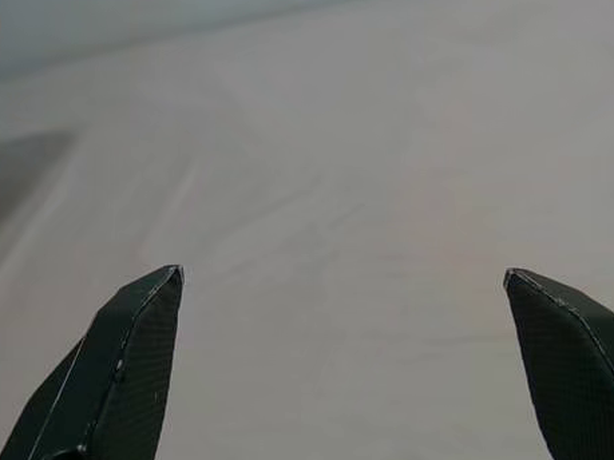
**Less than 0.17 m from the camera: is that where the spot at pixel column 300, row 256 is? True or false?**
False

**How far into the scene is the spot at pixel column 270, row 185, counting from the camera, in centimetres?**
44.7 cm

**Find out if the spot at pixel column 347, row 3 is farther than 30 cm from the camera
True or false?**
True

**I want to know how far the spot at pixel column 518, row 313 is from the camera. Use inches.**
4.3 in

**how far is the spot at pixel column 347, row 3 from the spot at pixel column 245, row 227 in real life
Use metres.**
0.580 m

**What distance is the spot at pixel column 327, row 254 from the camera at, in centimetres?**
35.5 cm

